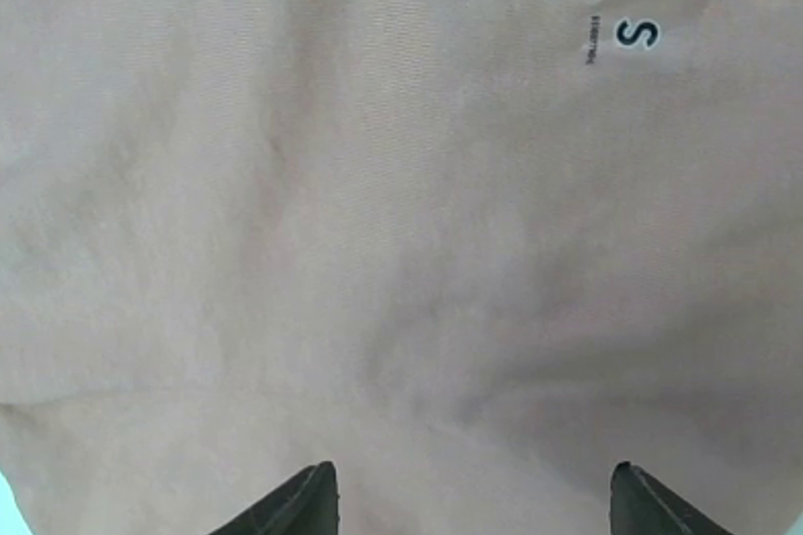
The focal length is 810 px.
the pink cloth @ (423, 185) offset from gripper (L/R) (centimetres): 1.1 to the left
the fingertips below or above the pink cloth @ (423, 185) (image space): below
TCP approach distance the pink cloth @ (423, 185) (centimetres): 5.9
